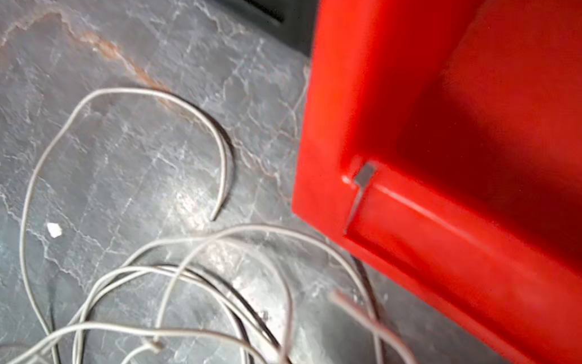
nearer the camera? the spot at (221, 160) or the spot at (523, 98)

the spot at (523, 98)

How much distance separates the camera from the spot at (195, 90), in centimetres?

approximately 14.2 centimeters

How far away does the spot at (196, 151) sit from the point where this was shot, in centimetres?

approximately 14.0 centimeters

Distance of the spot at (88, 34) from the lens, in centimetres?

approximately 15.8 centimeters

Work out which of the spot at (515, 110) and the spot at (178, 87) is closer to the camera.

the spot at (515, 110)

